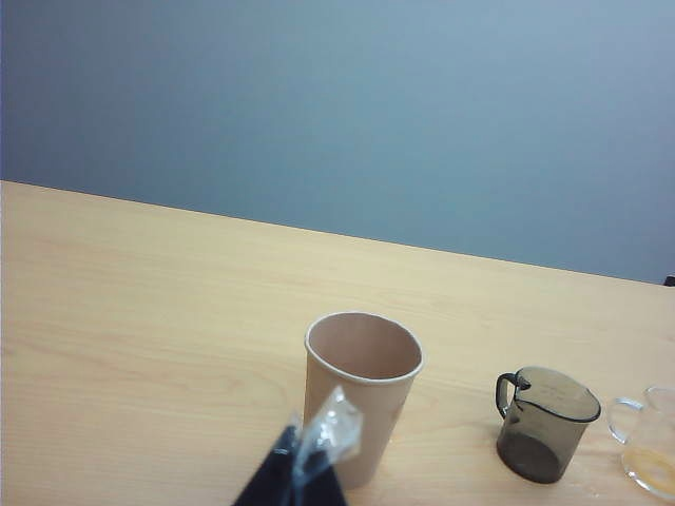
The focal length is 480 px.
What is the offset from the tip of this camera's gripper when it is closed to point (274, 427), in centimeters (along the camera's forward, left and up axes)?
(24.8, 4.2, -8.6)

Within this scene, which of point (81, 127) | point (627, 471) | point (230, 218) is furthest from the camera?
point (81, 127)

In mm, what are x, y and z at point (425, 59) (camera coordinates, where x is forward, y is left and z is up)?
(1192, -196, 483)

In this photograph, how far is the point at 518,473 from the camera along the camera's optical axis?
1.124 ft

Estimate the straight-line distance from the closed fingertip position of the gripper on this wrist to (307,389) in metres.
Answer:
0.202

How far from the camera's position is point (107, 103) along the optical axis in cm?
119.4

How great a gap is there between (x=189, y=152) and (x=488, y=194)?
88.2 centimetres

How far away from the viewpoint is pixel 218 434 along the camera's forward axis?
0.327 meters

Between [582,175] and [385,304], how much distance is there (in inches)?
50.75

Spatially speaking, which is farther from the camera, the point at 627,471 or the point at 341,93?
the point at 341,93

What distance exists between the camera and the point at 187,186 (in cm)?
130.3

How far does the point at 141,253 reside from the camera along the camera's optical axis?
557 mm

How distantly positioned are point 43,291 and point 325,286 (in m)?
0.282

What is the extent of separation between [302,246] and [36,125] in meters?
0.971

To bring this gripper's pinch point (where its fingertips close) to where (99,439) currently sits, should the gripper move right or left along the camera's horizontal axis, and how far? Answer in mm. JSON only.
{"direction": "left", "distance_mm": 148}

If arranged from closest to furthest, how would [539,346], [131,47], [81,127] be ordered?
[539,346] → [131,47] → [81,127]

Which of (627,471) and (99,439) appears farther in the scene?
(627,471)

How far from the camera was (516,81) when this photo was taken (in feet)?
4.216

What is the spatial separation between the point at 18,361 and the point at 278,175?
0.983 m

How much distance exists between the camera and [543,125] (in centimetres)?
140.3

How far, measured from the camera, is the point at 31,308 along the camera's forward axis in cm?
42.1

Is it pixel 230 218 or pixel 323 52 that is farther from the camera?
pixel 323 52

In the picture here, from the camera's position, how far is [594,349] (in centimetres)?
54.3

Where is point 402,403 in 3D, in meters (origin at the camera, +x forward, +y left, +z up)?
(0.290, -0.034, -0.090)

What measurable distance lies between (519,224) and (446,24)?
2.407 ft

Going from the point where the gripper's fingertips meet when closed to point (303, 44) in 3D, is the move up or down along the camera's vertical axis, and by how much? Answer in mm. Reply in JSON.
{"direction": "up", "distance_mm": 536}

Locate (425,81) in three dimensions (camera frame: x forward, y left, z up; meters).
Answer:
(1.223, -0.201, 0.440)
